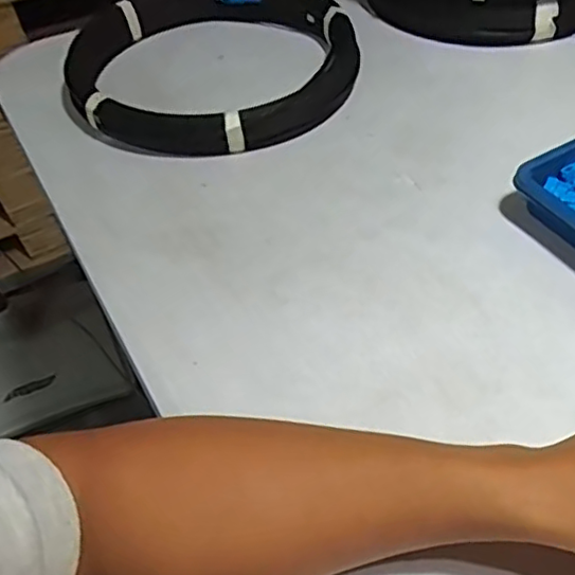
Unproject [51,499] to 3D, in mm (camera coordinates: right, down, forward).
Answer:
(-102, 94, 301)

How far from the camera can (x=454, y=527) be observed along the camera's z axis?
0.957ft

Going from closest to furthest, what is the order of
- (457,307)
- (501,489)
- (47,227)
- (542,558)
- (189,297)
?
(501,489)
(542,558)
(457,307)
(189,297)
(47,227)

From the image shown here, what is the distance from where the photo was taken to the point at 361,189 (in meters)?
0.57

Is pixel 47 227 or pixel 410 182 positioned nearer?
pixel 410 182

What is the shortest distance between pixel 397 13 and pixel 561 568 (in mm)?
617

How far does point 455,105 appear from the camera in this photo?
65.6cm

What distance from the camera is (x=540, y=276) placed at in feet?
1.56

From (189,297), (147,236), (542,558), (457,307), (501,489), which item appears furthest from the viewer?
(147,236)

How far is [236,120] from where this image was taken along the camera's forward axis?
0.60 m

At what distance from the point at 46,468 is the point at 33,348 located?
112.9 cm

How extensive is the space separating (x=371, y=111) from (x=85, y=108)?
10.17 inches

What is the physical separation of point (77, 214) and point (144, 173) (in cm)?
6.9

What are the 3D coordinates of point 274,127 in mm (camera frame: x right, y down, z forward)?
(-8, -143, 614)

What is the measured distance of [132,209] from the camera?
1.923 ft

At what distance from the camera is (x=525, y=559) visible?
0.33m

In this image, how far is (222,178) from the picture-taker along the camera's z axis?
1.975ft

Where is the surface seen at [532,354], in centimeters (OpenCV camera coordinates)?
(16.7, 4.5, 42.4)

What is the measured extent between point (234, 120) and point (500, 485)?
41.1cm

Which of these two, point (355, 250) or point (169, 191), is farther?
point (169, 191)

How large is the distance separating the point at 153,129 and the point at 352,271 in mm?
240

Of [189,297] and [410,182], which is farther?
[410,182]

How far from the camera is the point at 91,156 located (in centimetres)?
63.2
